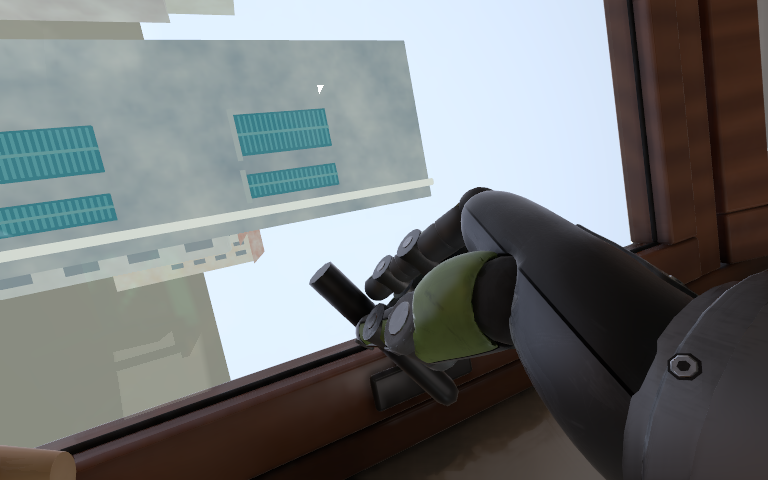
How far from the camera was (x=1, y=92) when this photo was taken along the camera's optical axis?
370.8cm

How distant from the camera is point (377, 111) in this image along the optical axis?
17.631 ft

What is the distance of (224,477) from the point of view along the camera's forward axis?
0.633 ft

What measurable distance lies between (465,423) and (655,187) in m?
0.32

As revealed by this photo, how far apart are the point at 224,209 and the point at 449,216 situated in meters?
4.99

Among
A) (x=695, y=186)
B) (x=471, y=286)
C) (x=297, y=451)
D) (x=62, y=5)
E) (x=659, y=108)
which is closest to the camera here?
(x=471, y=286)

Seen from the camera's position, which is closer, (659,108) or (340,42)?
(659,108)

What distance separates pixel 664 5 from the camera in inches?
13.14

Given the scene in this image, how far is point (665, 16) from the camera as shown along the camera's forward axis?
33.5 centimetres

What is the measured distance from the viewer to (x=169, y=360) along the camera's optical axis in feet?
106.04

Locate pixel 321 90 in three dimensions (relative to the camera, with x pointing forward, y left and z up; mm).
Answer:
(5030, 957, 2289)

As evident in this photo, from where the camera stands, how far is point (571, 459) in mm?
210

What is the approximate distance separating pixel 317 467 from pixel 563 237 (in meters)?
0.22

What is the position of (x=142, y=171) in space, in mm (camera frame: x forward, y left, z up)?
(4216, 3099, 879)

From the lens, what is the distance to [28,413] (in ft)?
45.22

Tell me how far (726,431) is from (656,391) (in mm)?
13

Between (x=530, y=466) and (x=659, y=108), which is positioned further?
(x=659, y=108)

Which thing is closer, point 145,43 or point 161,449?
point 161,449

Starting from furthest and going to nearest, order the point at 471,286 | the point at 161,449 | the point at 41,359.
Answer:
the point at 41,359 > the point at 161,449 > the point at 471,286

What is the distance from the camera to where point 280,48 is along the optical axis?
4.79m

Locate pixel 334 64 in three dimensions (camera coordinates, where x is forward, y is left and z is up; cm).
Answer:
(509.3, 76.7, 272.0)

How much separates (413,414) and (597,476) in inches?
4.58

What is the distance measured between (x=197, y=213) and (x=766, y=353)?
201.90 inches
